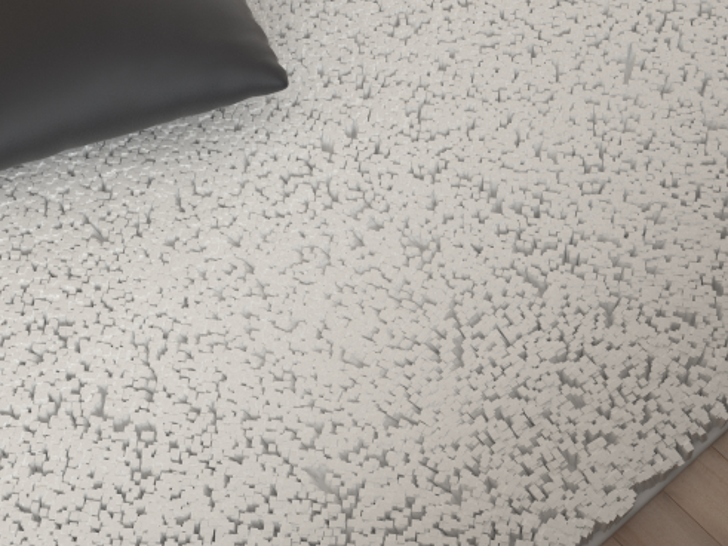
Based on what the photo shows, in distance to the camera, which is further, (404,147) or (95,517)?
(404,147)

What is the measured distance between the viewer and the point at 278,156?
6.13ft

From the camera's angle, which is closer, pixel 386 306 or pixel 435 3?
pixel 386 306

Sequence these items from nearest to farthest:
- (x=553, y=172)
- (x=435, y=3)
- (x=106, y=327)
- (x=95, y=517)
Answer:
1. (x=95, y=517)
2. (x=106, y=327)
3. (x=553, y=172)
4. (x=435, y=3)

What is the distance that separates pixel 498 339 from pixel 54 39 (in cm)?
72

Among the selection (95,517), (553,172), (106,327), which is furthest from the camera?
(553,172)

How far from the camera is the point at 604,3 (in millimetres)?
2004

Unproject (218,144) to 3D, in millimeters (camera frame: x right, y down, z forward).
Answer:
(-208, -183, 1876)

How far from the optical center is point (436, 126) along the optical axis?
6.19 ft

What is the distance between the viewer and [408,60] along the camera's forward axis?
1965 mm

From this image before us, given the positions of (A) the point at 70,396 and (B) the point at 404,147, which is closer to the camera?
(A) the point at 70,396

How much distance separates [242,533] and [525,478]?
13.3 inches

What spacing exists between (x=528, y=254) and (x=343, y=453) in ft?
1.24

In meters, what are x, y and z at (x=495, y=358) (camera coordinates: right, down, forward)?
(0.16, 0.10, 1.70)

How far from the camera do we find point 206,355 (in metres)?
1.71

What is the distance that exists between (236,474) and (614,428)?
0.45 meters

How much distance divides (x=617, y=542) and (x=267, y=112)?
74 centimetres

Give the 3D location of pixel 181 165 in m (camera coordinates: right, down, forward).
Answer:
(-0.26, -0.15, 1.86)

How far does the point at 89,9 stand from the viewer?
1.78 meters

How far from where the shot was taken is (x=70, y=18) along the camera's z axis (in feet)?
5.83

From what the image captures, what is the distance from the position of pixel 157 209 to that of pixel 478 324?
1.53 feet

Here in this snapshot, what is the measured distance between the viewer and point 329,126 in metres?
1.89

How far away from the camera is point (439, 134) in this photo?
6.21 feet
